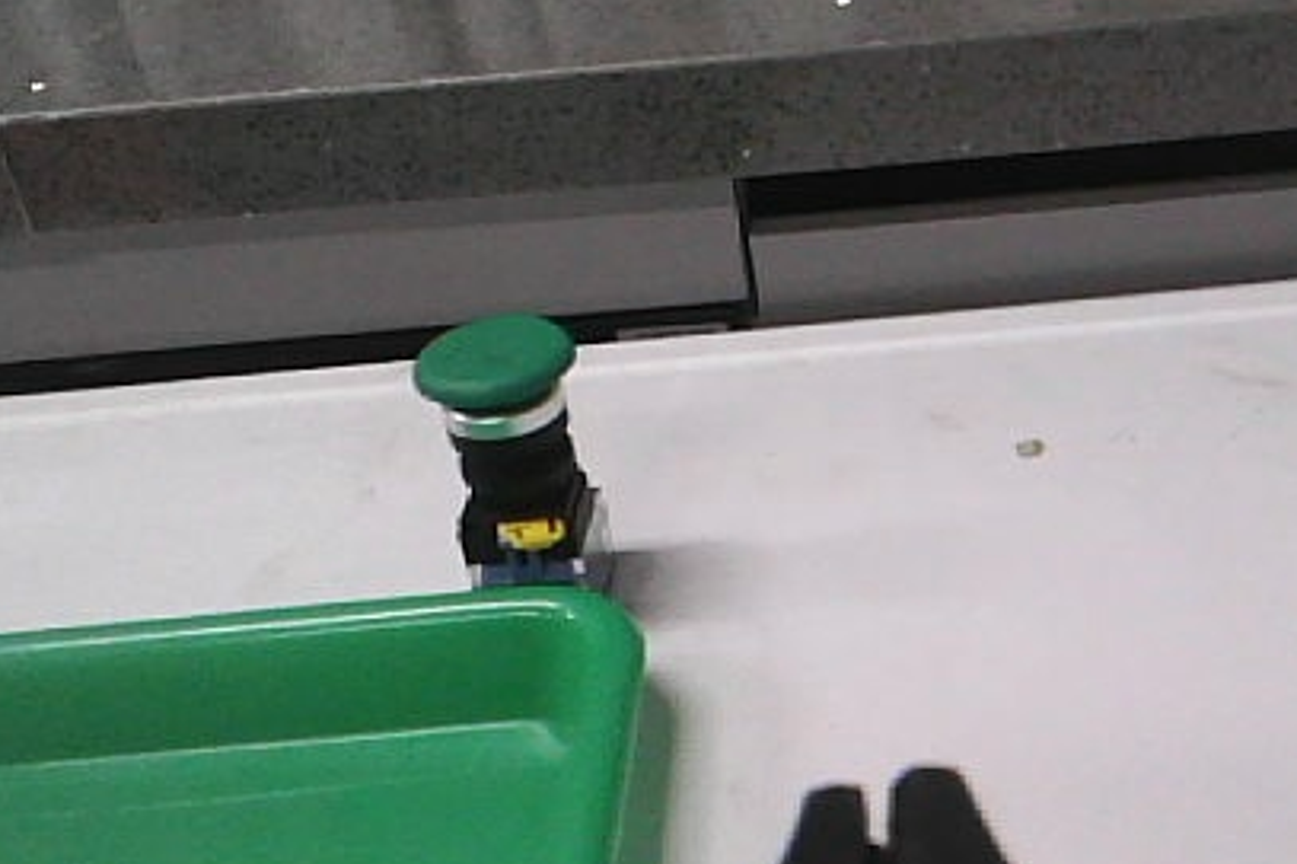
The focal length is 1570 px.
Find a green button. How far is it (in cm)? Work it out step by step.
Position in the image: (492, 361)
Opposite edges: (415, 365), (568, 365)
Size in pixels = 568 - 415 = 153 px
Real size ≈ 3.6 cm
Depth = focal length · real size / size in pixels = 1570 · 3.6 / 153 = 36.9 cm
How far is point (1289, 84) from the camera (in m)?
0.493
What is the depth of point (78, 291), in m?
0.536
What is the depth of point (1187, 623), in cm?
39.1
